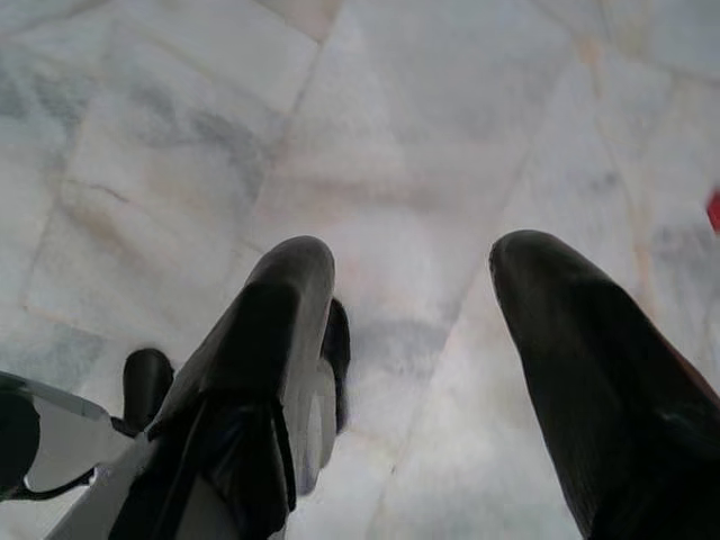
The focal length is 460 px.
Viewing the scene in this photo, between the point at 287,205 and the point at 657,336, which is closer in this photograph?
the point at 657,336

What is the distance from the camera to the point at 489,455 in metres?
0.637

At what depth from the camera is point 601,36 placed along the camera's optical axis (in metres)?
0.621

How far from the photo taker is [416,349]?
0.643m

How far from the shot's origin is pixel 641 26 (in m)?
0.620

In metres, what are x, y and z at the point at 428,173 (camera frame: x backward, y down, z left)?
(-0.631, -0.122, -0.096)

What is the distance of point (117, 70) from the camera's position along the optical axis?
25.26 inches

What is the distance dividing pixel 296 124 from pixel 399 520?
22.73 inches

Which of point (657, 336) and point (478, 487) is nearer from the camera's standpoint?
point (657, 336)

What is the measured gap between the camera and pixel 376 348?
25.30 inches

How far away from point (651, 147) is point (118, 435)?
29.06 inches

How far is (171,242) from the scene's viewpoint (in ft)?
2.099

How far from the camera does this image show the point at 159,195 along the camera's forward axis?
2.102ft

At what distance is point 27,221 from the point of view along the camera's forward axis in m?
0.648

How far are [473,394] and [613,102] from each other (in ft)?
1.474

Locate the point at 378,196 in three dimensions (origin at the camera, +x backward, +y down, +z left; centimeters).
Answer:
(-63.3, -9.1, -2.8)

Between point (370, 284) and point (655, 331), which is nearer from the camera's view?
point (655, 331)

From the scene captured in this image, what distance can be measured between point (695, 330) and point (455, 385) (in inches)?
13.81

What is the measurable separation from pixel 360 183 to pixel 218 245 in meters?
0.216

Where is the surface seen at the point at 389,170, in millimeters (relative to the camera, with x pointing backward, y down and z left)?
(-632, -127, -43)

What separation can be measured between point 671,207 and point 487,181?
0.260 meters
